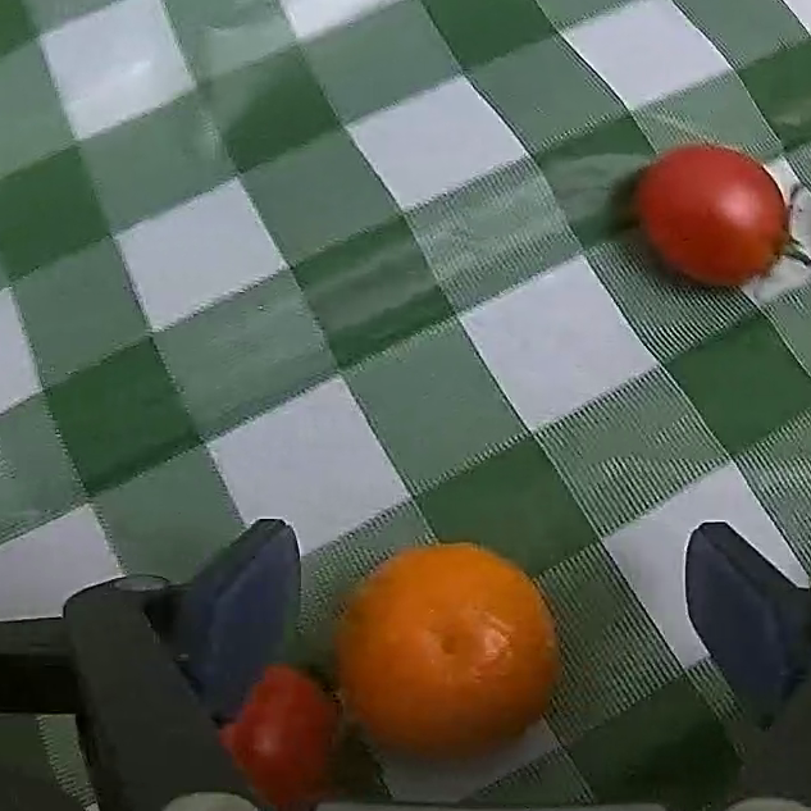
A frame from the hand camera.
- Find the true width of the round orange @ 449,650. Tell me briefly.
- About 39 mm across.
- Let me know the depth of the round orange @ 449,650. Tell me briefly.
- Approximately 152 mm.
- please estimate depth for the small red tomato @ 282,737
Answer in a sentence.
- The small red tomato @ 282,737 sits about 152 mm away.
